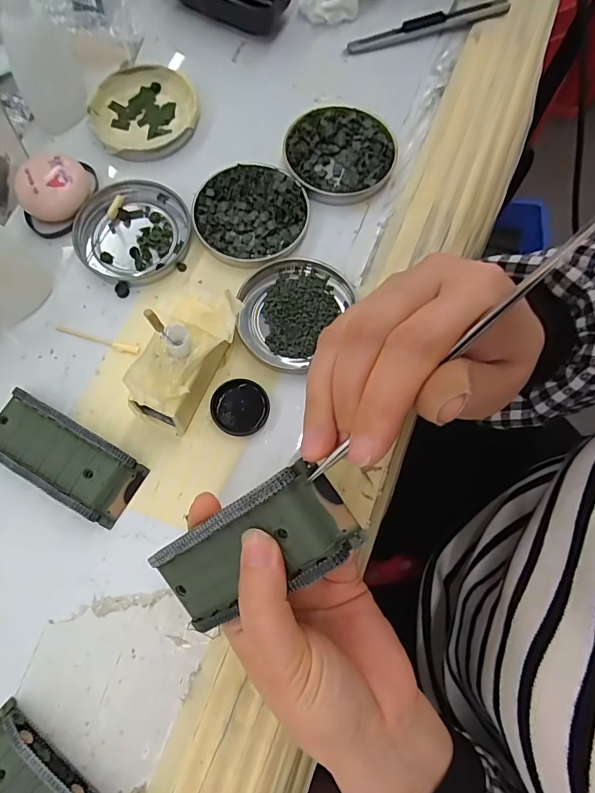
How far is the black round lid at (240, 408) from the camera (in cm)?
27.7
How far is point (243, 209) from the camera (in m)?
0.302
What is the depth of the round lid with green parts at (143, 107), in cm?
33.4
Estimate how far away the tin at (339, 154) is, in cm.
31.9
